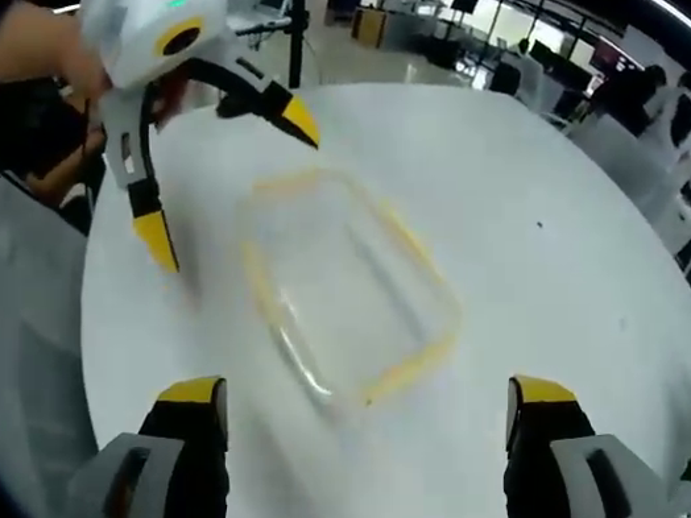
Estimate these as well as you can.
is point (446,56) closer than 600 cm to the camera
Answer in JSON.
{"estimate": true}
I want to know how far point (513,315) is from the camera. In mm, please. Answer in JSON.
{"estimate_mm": 250}
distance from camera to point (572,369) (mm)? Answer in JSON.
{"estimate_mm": 214}
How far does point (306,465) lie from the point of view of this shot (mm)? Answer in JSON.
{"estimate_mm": 162}
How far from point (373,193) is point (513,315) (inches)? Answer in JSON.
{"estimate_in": 9}
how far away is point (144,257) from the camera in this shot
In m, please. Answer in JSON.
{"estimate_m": 0.24}
